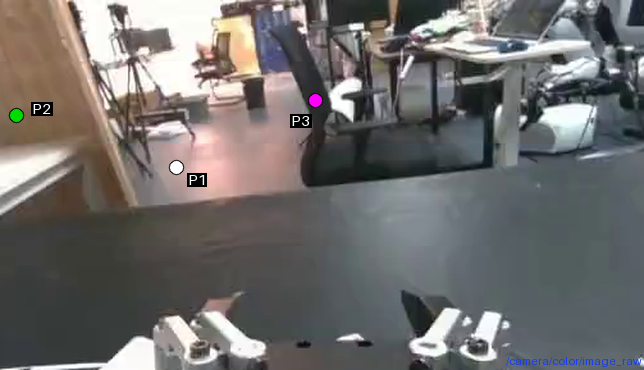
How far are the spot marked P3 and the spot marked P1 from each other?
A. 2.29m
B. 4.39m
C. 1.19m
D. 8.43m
A
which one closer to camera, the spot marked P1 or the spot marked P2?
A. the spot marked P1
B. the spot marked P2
B
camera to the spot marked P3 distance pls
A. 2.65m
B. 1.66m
B
